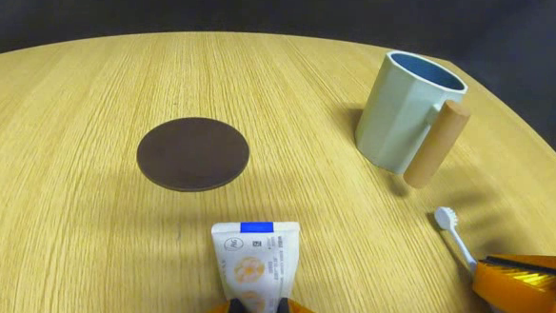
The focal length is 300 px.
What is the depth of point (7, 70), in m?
0.300
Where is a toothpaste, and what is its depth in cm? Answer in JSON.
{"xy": [257, 268], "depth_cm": 13.4}
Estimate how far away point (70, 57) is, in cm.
33.5
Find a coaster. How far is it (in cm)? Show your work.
Location: (192, 153)
Endpoints: (136, 154), (249, 154)
Apparent size = 249 - 136 = 113 px
Real size: about 9.5 cm
Depth = focal length * real size / apparent size = 300 * 9.5 / 113 = 25.2 cm
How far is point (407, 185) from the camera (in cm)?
25.2
